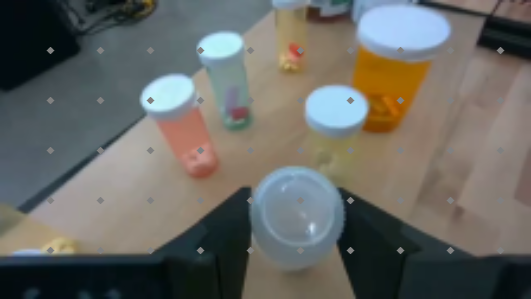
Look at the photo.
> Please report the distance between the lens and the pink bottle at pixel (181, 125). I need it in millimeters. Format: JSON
{"result_mm": 140}
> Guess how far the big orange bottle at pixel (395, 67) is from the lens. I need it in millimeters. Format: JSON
{"result_mm": 148}
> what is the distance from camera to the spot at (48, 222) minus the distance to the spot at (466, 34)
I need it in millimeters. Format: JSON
{"result_mm": -82}
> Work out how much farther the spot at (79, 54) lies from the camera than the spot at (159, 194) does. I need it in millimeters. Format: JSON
{"result_mm": 1938}
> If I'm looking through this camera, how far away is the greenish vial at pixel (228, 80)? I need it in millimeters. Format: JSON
{"result_mm": 165}
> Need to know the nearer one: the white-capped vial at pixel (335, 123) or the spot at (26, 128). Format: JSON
{"result": "white-capped vial at pixel (335, 123)"}
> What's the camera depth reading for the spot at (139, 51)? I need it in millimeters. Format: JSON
{"result_mm": 2067}
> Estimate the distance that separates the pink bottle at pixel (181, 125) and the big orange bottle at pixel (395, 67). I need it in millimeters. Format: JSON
{"result_mm": 120}
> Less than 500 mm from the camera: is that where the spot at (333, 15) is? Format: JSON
{"result": true}
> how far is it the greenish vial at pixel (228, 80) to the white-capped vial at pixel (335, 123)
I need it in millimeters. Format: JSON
{"result_mm": 80}
